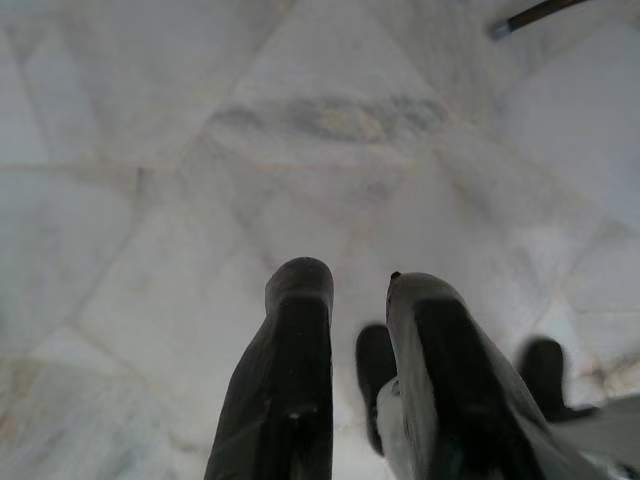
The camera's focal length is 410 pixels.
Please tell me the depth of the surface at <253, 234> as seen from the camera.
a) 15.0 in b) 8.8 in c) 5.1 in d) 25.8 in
d)
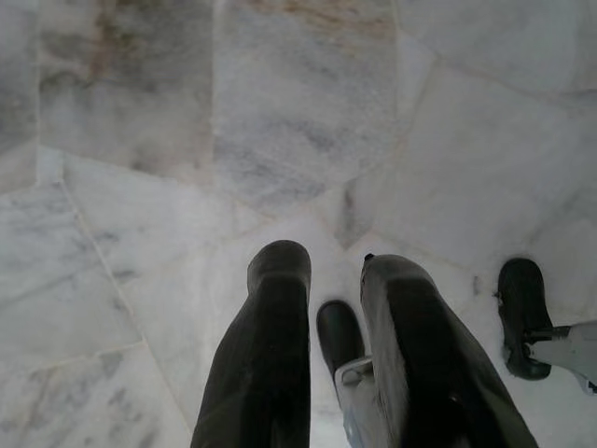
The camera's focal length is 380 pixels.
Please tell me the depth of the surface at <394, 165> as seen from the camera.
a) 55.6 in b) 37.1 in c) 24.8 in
c)
